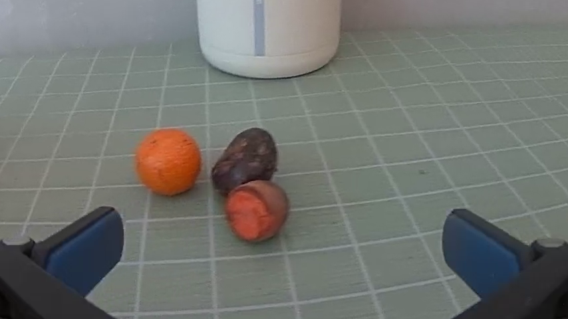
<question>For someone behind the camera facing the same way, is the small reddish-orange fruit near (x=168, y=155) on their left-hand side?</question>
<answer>Yes.</answer>
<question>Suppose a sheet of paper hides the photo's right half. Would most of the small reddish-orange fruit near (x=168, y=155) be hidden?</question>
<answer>No.</answer>
